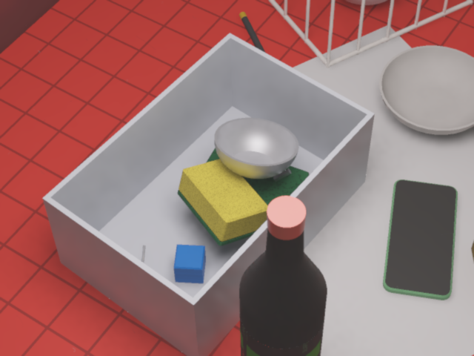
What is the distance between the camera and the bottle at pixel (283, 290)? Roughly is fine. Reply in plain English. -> I'd say 82 cm.
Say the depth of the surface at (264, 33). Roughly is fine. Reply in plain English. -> The depth is 132 cm.
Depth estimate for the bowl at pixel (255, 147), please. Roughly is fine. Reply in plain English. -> Close to 112 cm.
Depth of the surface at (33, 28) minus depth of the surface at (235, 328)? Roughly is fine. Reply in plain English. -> It's 28 cm farther away.
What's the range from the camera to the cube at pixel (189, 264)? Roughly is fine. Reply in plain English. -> Its depth is about 106 cm.
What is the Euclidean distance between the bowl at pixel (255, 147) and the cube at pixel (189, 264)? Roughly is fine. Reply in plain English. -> The distance is about 16 cm.
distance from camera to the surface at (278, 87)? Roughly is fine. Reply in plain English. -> Approximately 115 cm.
